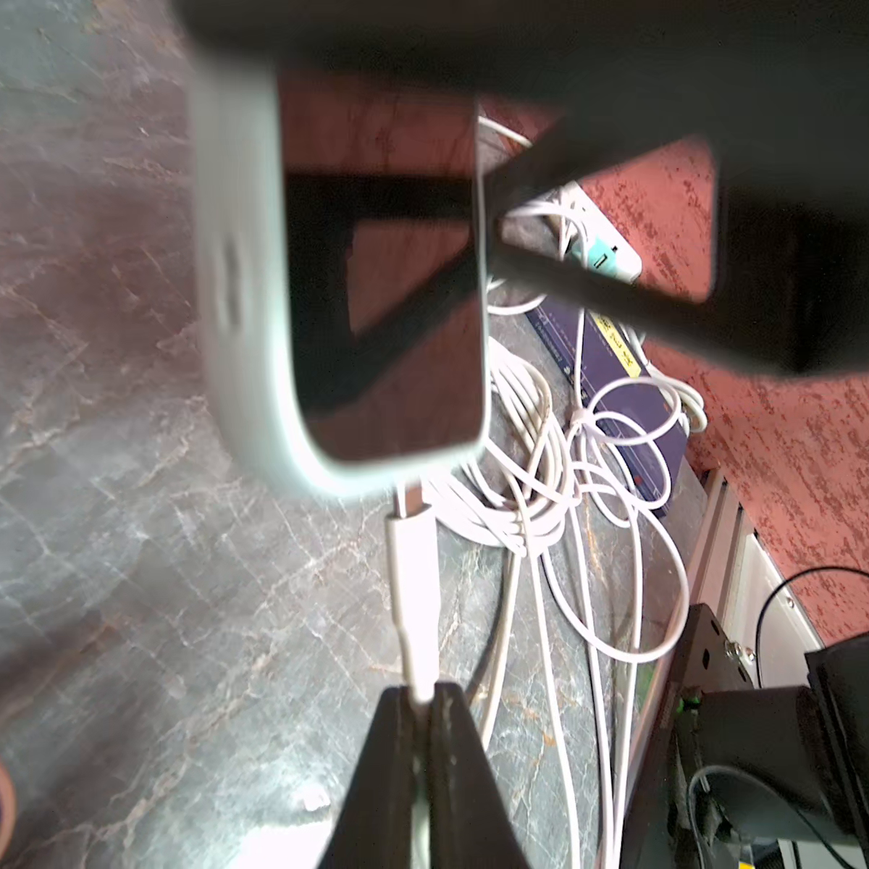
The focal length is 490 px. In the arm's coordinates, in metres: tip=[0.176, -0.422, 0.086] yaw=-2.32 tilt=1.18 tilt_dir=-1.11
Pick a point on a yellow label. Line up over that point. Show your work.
Yellow label: at (613, 342)
Spot straight below the gripper: (257, 728)
Error right in the image ≈ 0.261 m
Error up in the image ≈ 0.282 m
Image right, in the arm's axes = (cos(yaw), sin(yaw)) = (cos(-2.32), sin(-2.32)) = (-0.681, -0.732)
Image up, in the arm's axes = (-sin(yaw), cos(yaw)) = (0.732, -0.681)
Move = error right × image right + error up × image up = 0.261 × (-0.681, -0.732) + 0.282 × (0.732, -0.681) = (0.029, -0.383) m
Target = tip + move = (0.176, -0.422) + (0.029, -0.383) = (0.205, -0.805) m
Length of the move = √(0.029² + (-0.383)²) = 0.384 m
Lined up before the move (within 0.02 m)? 0.384 ≥ 0.02, so no
